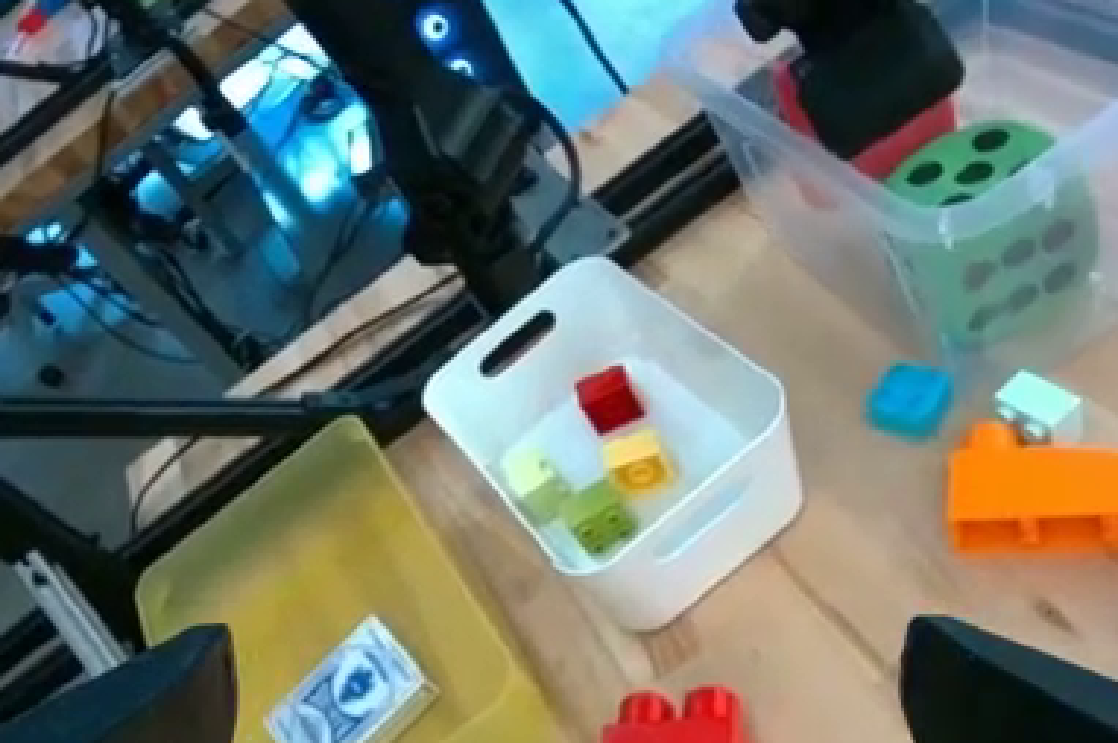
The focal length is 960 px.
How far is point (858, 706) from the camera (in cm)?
43.1
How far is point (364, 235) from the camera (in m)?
2.37
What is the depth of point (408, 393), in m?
0.67
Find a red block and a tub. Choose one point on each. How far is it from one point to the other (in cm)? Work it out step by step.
Red block: pixel (674, 735), depth ≈ 43.0 cm
Tub: pixel (698, 519), depth ≈ 46.4 cm
Gap across the image ≈ 9.9 cm
Depth gap = 46.4 - 43.0 = 3.4 cm
Distance = √(gap across the image² + depth gap²) = √(9.9² + 3.4²) = 10.5 cm
